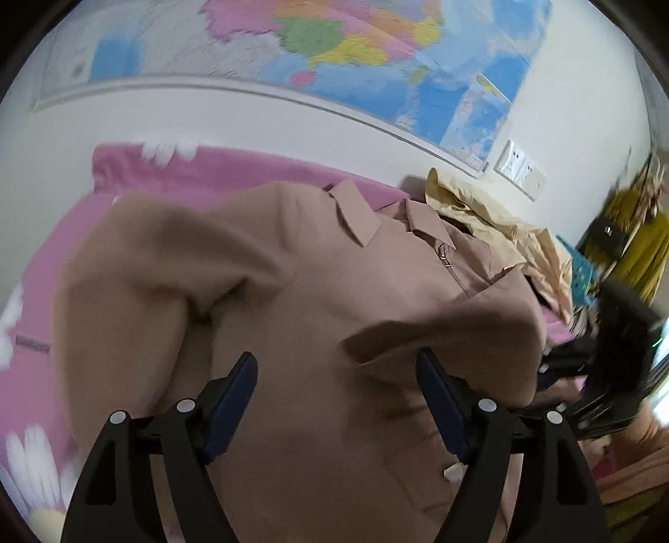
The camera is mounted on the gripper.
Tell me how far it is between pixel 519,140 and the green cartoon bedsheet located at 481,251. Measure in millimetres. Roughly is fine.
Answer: not in frame
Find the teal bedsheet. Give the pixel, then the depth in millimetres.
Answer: no teal bedsheet in this image
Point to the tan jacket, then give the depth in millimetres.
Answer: 335,293, 194 mm
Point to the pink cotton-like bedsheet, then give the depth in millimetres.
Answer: 234,171, 339 mm
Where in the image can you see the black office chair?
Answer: can't see any black office chair
